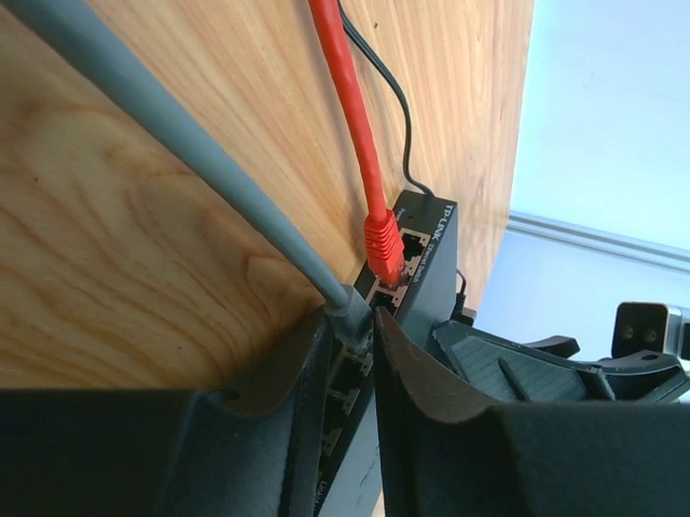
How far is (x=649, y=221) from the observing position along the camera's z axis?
0.609 m

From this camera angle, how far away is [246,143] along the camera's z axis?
0.091 metres

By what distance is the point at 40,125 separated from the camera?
0.178ft

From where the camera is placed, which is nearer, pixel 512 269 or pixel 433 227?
pixel 433 227

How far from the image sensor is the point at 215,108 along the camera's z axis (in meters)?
0.080

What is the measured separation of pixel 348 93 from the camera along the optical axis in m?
0.106

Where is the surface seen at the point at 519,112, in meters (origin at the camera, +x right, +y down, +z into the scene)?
(0.190, -0.170, 0.476)

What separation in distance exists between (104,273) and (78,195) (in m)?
0.014

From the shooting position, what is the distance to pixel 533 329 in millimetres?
707

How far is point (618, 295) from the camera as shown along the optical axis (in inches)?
26.91

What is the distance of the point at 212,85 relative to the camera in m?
0.078

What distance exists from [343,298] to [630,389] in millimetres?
174

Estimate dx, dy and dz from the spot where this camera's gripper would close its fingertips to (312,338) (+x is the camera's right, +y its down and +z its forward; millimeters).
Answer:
(-9, 0, -39)

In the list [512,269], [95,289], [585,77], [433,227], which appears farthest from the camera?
[512,269]

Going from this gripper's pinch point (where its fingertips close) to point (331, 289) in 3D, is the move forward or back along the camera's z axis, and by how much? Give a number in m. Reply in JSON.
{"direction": "back", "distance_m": 0.027}

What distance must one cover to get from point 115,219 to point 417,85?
0.138 m

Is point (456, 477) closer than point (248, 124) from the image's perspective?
Yes

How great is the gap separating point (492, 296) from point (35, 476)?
2.512 ft

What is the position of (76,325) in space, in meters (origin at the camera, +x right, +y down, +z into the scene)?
(-0.044, 0.010, 0.067)

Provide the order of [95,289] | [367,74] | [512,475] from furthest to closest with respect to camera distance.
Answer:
[367,74]
[95,289]
[512,475]

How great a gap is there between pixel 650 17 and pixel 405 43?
0.312 m

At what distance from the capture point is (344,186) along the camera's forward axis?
13.8 cm

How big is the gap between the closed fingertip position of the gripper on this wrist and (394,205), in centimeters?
6.1

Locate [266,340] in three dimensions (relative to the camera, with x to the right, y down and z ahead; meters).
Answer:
(-0.025, 0.023, 0.122)

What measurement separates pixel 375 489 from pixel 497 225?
48.6 cm

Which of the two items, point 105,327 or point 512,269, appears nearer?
point 105,327

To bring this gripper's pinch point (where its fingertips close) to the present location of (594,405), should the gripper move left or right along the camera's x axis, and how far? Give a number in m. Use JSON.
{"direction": "right", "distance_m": 0.021}
